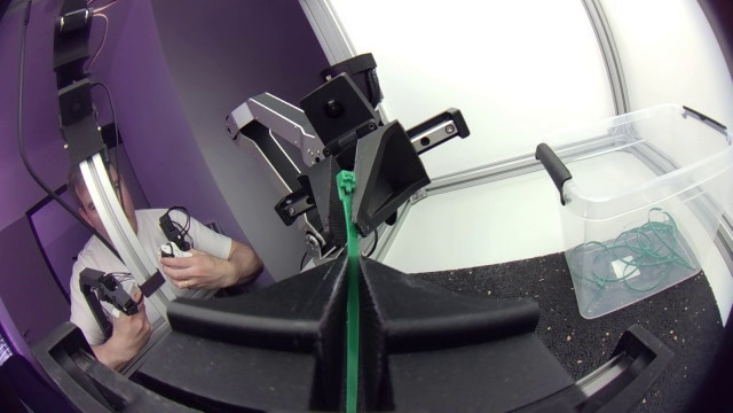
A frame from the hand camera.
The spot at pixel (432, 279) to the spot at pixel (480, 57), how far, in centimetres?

54.6cm

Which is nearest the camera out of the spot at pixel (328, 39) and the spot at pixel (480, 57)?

The spot at pixel (480, 57)

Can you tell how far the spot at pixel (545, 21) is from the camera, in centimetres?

41.2cm

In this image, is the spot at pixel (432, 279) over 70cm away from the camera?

No

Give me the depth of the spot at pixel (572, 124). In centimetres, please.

50.0cm

